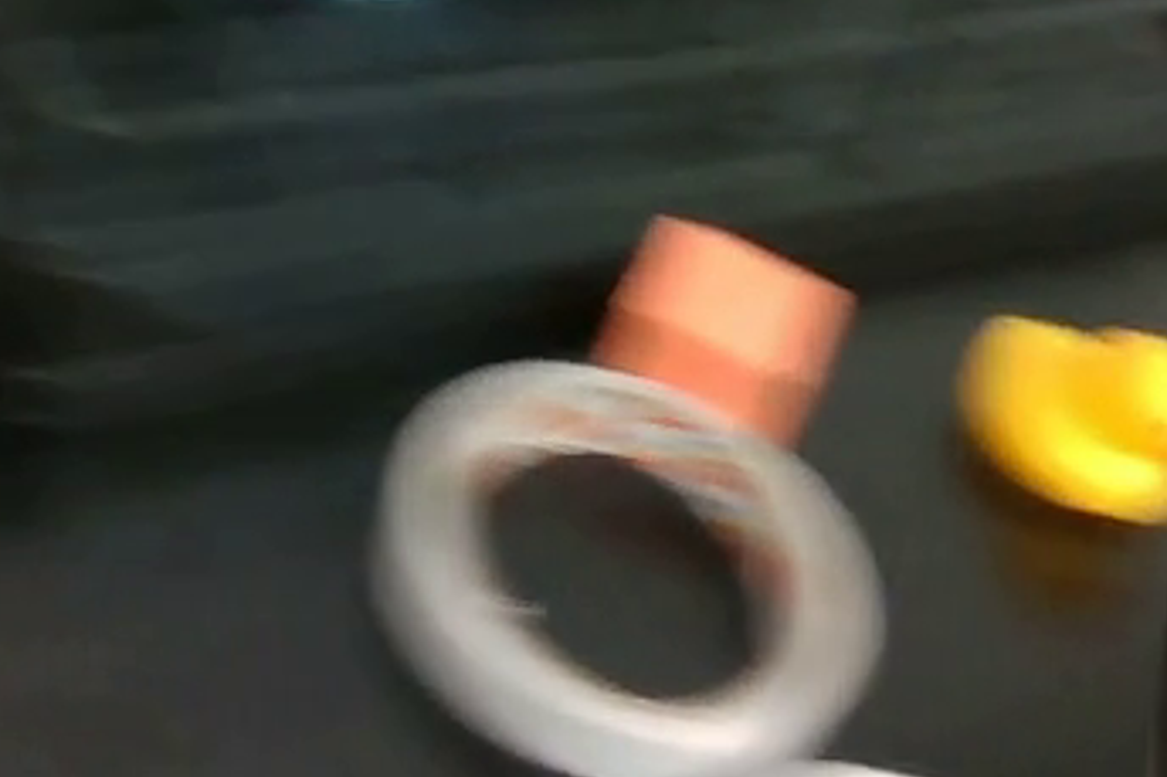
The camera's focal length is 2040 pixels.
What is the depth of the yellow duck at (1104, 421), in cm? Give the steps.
Actual size ≈ 4.6 cm
Opposite edges: (1089, 512), (1119, 331)
Size in the image = √((1119 - 1089)² + (512 - 331)²) = 183 px
Depth = focal length × actual size / size in the image = 2040 × 4.6 / 183 = 51.3 cm
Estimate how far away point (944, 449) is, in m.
0.521
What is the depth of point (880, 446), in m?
0.515
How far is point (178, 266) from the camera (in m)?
0.469
